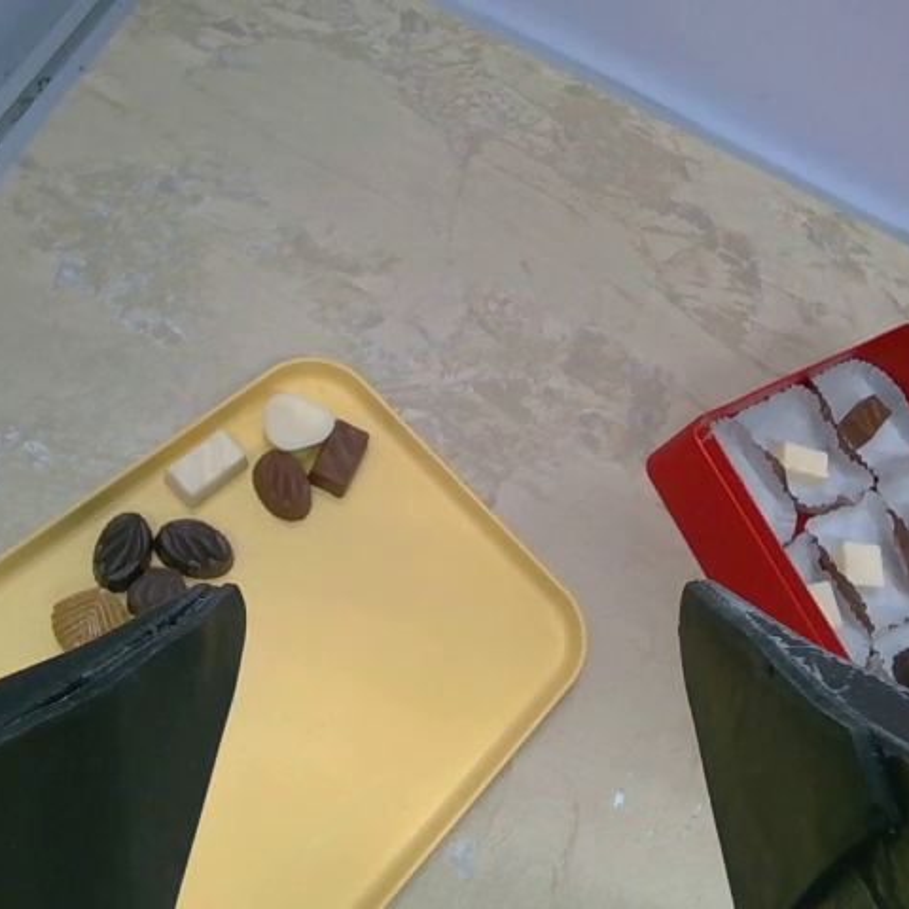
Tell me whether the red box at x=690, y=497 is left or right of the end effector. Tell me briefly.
The answer is right.

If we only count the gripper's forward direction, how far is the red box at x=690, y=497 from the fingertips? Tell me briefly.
Close to 8.4 inches.

